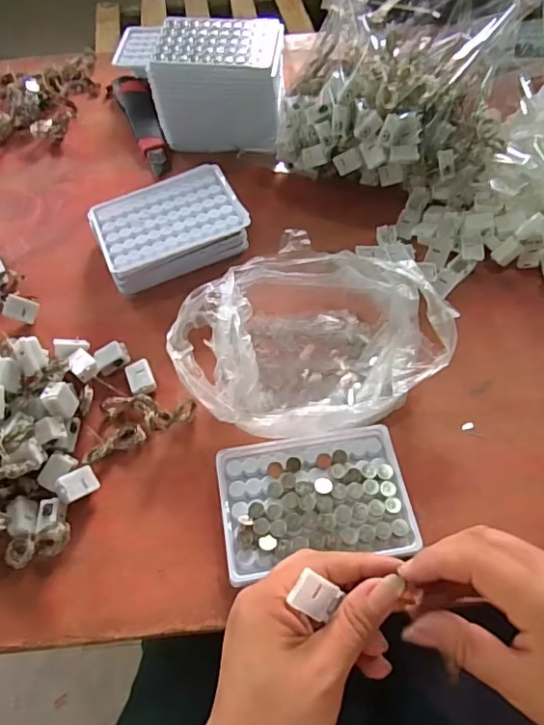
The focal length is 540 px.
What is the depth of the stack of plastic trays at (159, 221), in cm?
51.1
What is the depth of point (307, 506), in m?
0.38
